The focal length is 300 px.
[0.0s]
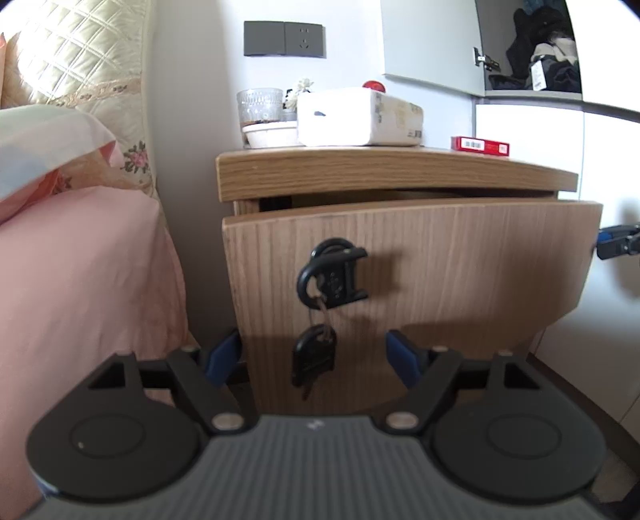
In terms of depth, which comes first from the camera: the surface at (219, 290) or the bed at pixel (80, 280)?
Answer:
The bed at pixel (80, 280).
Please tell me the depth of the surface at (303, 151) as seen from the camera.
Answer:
~15.5 cm.
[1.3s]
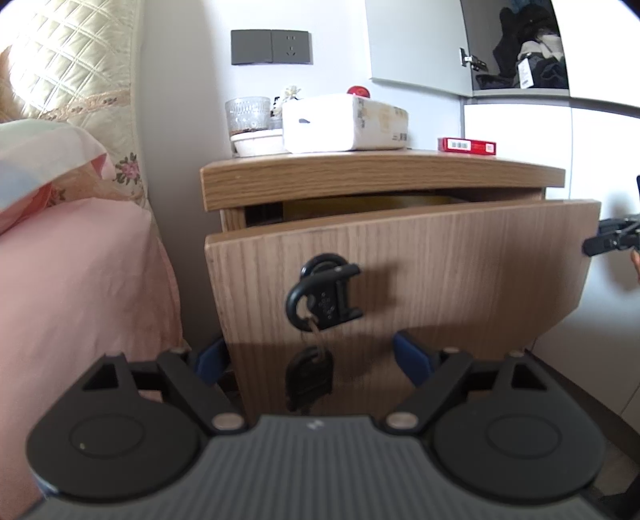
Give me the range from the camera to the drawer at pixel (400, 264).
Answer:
~13.3 cm.
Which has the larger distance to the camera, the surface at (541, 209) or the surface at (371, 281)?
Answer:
The surface at (541, 209).
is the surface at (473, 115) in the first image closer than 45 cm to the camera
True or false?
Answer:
False.
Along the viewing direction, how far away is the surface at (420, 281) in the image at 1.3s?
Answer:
~14.1 cm.
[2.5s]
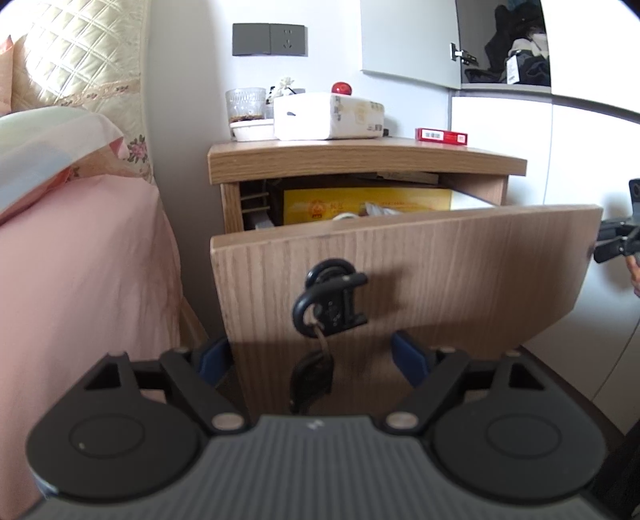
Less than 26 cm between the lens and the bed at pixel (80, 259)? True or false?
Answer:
True.
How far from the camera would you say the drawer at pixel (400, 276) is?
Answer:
~13.5 cm.
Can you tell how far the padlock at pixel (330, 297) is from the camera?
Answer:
~11.6 cm.
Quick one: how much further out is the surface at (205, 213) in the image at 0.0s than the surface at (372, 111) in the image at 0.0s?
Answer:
~33.9 cm.
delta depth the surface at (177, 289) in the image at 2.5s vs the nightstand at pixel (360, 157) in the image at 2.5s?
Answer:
~12.6 cm.
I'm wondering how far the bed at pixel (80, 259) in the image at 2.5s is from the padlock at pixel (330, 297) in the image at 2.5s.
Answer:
~17.6 cm.
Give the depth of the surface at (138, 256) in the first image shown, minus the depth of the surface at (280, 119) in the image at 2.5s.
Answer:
-9.5 cm.
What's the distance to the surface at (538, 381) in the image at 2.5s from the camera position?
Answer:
~6.5 cm.
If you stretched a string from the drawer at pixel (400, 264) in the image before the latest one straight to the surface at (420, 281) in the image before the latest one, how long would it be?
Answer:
~1.7 cm.
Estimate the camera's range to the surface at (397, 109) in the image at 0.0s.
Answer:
~26.7 cm.
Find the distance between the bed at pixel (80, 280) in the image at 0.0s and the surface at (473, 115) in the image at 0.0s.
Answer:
~93.9 cm.
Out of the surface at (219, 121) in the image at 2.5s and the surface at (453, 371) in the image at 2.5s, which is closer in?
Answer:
The surface at (453, 371) in the image at 2.5s.
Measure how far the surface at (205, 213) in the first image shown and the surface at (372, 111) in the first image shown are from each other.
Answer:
~43.9 cm.
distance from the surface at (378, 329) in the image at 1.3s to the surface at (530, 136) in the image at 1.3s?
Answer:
~71.4 cm.
